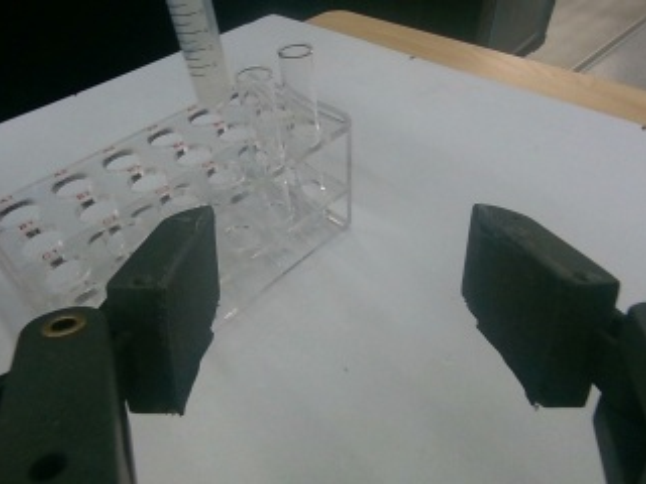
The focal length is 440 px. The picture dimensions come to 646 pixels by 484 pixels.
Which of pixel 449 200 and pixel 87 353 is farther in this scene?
pixel 449 200

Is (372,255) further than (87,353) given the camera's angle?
Yes

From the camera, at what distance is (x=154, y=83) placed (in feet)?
1.326

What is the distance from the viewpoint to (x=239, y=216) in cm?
19.5

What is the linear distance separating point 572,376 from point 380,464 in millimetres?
113

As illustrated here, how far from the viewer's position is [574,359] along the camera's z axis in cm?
7.6

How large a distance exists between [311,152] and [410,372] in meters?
0.108

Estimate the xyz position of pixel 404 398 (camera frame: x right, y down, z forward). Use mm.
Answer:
(35, 66, 187)

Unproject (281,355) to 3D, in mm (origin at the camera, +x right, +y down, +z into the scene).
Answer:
(-19, 53, 203)

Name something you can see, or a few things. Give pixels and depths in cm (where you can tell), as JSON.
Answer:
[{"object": "clear rack", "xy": [134, 216]}, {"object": "held tube", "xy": [194, 39]}, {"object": "bare worktop", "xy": [447, 182], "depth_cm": 28.5}]

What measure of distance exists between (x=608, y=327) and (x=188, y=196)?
0.509 feet

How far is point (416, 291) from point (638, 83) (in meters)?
2.020

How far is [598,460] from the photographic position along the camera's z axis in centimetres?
16.7

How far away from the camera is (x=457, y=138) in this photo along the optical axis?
0.320 m

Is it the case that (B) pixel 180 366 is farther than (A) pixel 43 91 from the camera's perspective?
No

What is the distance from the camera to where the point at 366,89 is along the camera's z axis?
1.236 ft

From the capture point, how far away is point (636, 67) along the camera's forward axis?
5.995 ft

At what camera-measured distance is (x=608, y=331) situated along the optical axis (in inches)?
2.88
